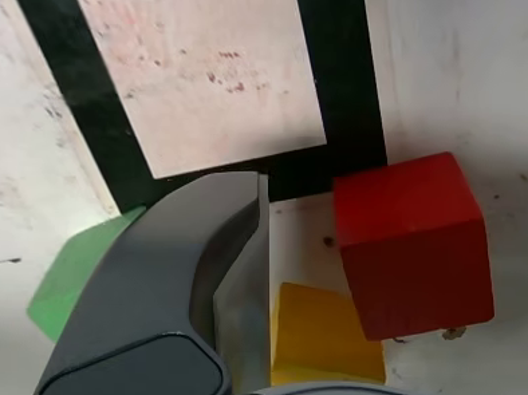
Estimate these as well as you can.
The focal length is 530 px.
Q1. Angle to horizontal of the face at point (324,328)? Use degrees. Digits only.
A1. 84

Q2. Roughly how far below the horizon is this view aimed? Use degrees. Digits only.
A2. 58

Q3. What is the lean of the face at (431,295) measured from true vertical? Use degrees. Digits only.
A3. 88

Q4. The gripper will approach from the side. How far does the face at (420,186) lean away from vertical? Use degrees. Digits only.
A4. 3

